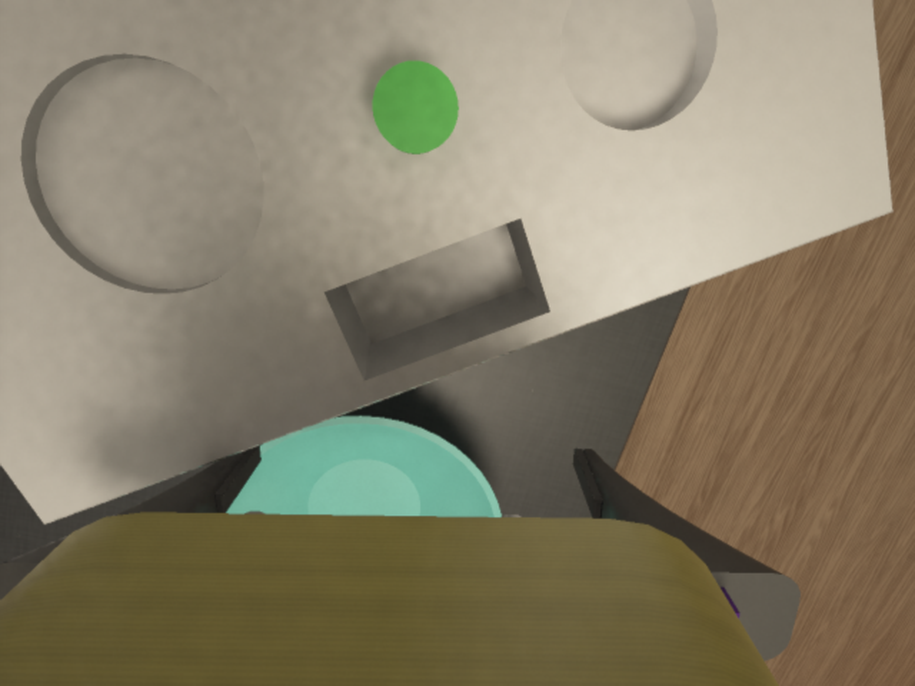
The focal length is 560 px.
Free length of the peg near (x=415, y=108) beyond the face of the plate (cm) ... 1.1 centimetres
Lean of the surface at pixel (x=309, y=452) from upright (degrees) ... 50 deg
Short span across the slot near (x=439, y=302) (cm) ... 2.0 centimetres
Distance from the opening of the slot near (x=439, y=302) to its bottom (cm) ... 2.4 centimetres
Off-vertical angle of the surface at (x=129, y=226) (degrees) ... 90 deg
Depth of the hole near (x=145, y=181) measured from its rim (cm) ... 0.4 centimetres
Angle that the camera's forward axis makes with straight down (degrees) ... 19 deg
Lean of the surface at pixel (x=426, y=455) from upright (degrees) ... 48 deg
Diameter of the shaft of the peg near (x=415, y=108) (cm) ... 1.4 centimetres
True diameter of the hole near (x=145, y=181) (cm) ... 4.1 centimetres
